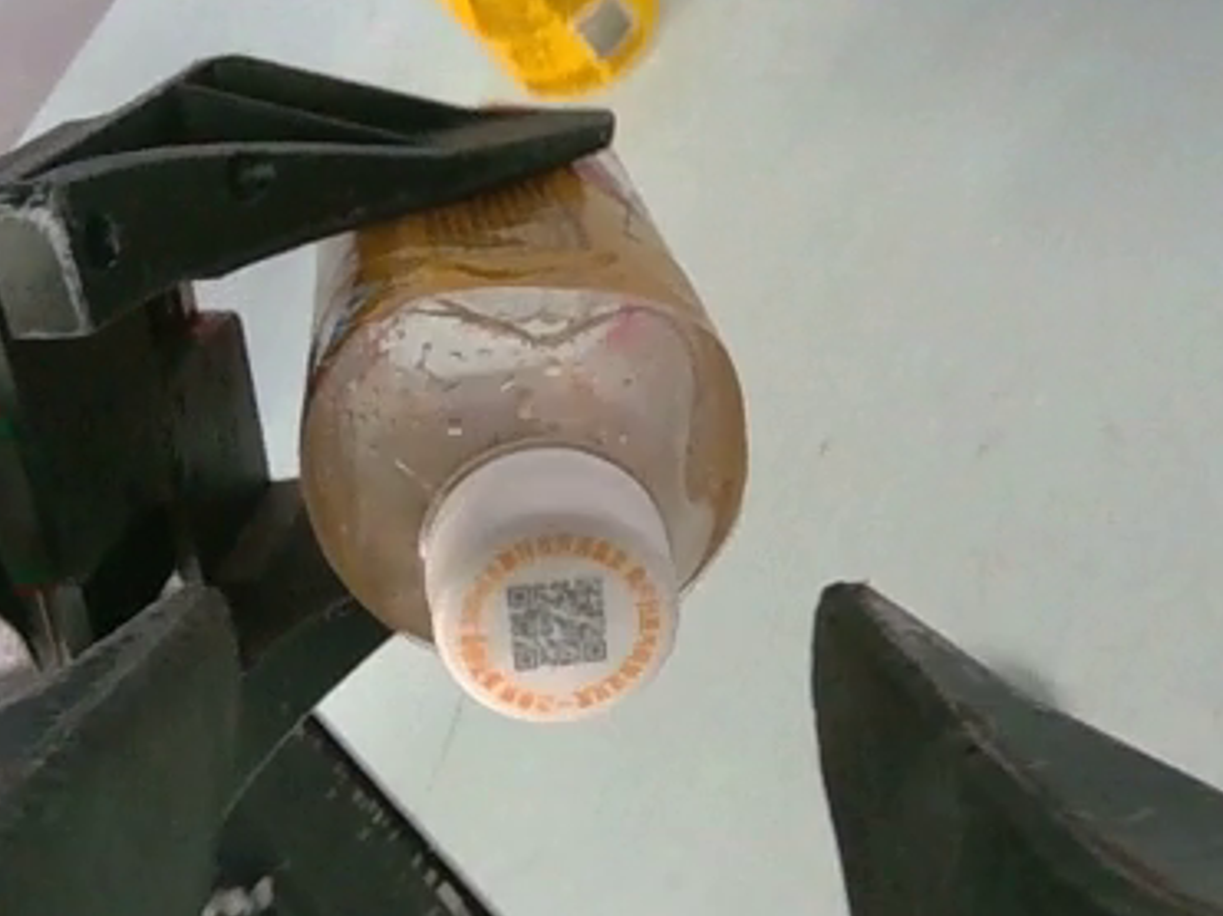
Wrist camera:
<question>Any idea how wide the white cap at (548, 542) is?</question>
<answer>Roughly 2.9 centimeters</answer>
